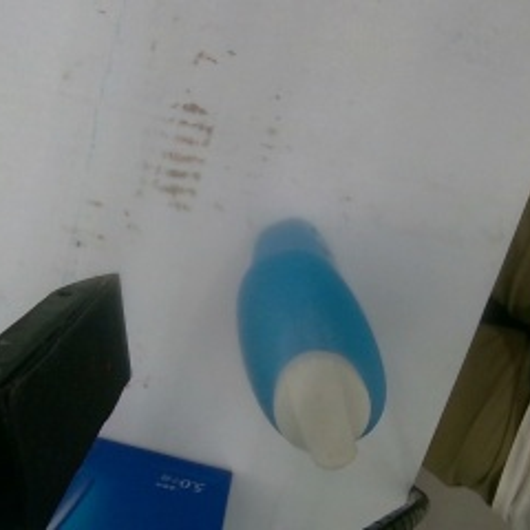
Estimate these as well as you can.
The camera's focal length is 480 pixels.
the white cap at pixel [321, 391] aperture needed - 3.2 cm
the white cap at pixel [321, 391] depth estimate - 15.4 cm
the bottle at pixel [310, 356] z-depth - 16.6 cm
